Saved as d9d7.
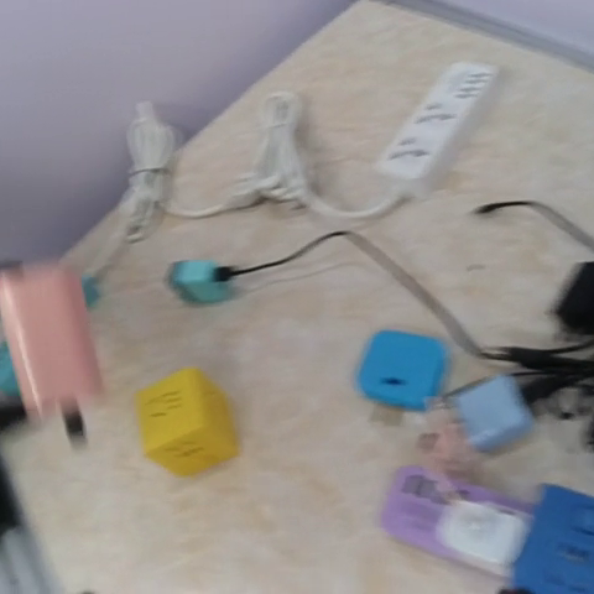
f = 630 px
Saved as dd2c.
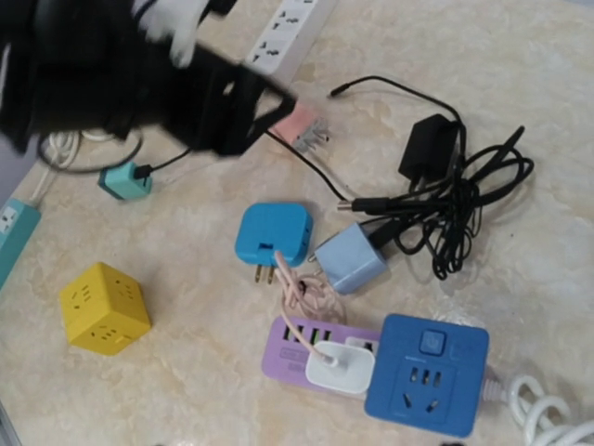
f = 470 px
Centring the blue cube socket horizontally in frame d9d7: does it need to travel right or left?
left

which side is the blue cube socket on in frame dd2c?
right

